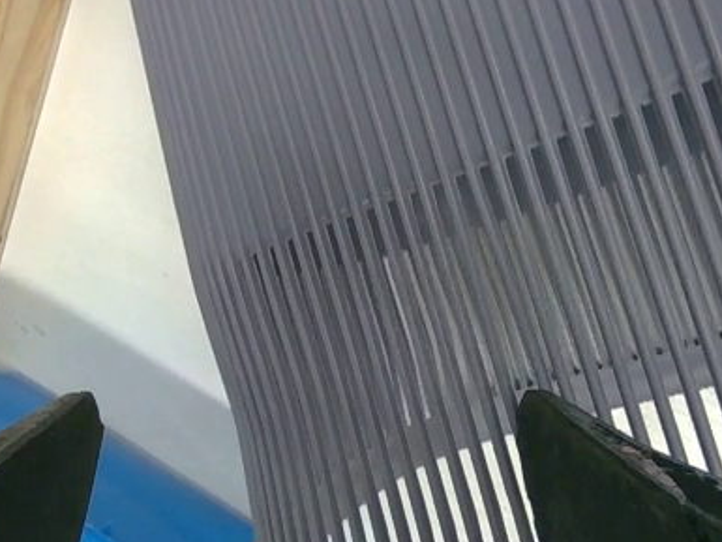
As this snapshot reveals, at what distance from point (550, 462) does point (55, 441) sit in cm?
8.6

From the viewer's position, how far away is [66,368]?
475 mm

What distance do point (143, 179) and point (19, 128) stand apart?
91 mm

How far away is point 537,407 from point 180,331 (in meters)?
0.334

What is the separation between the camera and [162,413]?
0.452 metres

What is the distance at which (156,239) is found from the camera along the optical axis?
0.439 metres

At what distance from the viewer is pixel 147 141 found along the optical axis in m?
0.435

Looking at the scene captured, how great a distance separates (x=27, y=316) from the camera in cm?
48.2

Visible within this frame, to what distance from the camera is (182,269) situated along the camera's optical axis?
1.427ft

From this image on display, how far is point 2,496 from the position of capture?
9.8 cm

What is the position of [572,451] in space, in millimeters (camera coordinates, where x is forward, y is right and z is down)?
(118, 34, 29)

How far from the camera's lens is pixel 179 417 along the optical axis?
0.448 metres

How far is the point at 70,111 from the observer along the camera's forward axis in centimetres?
45.2

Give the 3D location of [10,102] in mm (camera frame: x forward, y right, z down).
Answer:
(437, -213, -103)

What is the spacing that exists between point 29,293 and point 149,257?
0.103 m

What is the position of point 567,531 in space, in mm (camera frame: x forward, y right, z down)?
(121, 34, 43)
